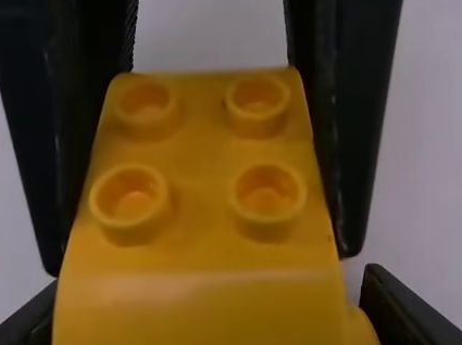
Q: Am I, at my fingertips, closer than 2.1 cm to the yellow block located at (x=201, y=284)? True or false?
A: False.
